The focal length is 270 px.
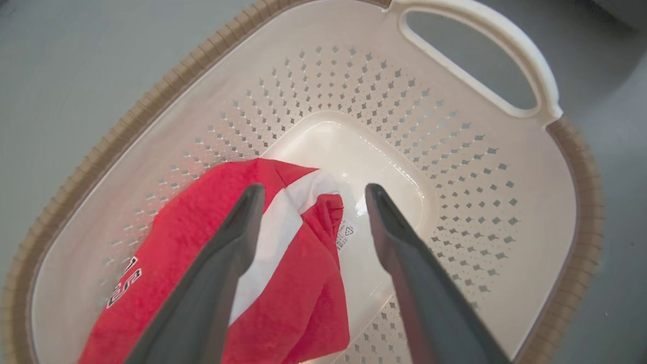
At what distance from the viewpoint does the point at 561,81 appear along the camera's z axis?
0.301 m

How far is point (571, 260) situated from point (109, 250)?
0.272 meters

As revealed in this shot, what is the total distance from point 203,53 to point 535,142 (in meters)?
0.198

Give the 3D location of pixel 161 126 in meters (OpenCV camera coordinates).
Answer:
(-0.101, -0.034, 0.162)

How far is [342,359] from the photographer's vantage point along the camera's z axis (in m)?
0.230

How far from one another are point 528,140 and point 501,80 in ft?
0.636

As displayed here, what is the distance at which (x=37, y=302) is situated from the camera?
0.138 metres

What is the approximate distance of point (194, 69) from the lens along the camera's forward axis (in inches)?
6.01

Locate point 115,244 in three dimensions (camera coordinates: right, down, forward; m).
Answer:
(-0.145, 0.044, 0.182)

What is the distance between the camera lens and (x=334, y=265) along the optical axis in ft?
0.645

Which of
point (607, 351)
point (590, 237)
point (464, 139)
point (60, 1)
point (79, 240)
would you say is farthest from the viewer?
point (60, 1)

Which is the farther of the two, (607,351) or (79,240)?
(607,351)

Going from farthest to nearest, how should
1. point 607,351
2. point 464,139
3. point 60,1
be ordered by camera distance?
point 60,1 > point 607,351 > point 464,139

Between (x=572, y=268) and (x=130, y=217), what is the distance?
0.262 meters

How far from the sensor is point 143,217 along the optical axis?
0.196 meters

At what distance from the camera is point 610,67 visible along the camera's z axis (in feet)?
0.996

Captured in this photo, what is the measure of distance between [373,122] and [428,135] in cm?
5.5

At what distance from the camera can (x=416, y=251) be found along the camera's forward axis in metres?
0.070

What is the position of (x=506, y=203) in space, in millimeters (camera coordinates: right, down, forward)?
(119, 14, 173)

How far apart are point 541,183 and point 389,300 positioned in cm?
15.4

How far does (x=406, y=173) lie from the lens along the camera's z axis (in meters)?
0.271

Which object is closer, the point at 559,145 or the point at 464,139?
the point at 559,145
